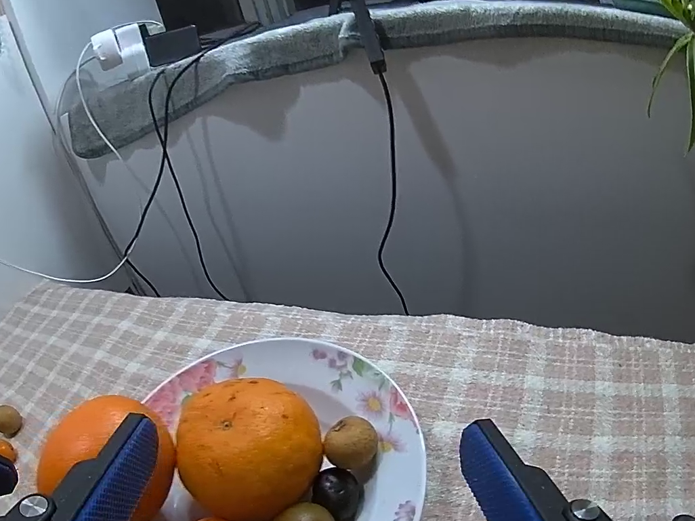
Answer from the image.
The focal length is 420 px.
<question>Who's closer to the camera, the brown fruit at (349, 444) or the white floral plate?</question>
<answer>The brown fruit is the nearer one.</answer>
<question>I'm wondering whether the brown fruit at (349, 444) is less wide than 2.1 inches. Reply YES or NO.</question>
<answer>YES</answer>
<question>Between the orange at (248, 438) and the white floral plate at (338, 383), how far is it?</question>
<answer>Best guess: 2.9 inches.</answer>
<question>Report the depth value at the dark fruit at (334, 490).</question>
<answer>Maybe 7.0 inches.</answer>
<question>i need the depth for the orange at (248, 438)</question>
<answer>The camera is 6.7 inches from the orange at (248, 438).</answer>
